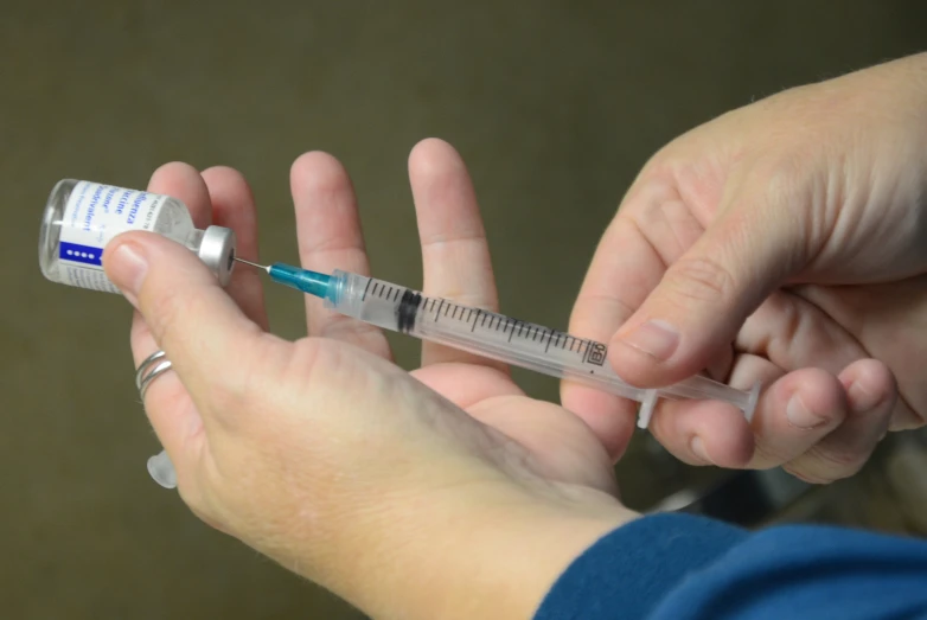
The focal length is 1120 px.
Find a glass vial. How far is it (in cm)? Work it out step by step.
Pixel: (113, 217)
Opposite edges: (42, 229), (234, 234)
Apparent size = sqrt((234 - 42)^2 + (234 - 229)^2) = 192 px
Real size: about 4.3 cm
Distance from the camera = focal length * real size / apparent size = 1120 * 4.3 / 192 = 25.1 cm
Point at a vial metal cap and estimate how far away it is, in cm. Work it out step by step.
Pixel: (218, 251)
Opposite edges: (215, 227), (223, 285)
Apparent size = sqrt((223 - 215)^2 + (285 - 227)^2) = 59 px
Real size: about 1.3 cm
Distance from the camera = focal length * real size / apparent size = 1120 * 1.3 / 59 = 24.7 cm
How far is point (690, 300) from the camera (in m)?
0.232
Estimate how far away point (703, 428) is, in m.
0.259
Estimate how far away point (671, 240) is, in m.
0.301
